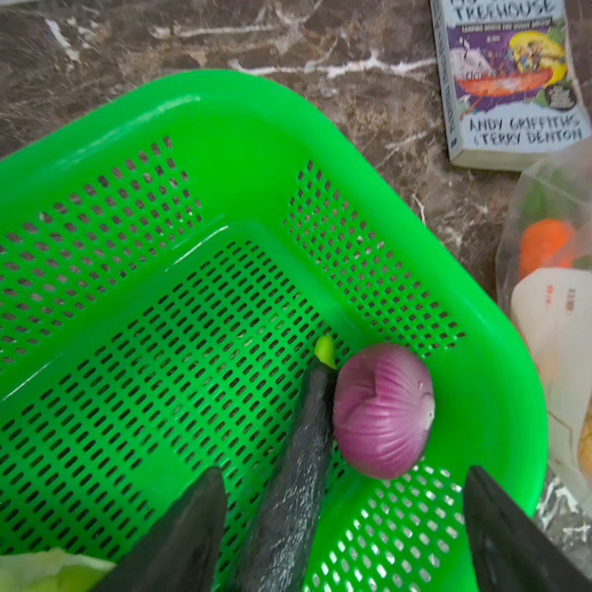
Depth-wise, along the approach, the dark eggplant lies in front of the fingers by 7.1 cm.
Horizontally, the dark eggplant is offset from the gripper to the left.
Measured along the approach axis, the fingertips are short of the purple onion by 7.3 cm.
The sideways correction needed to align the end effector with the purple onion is 2.4 cm to the right.
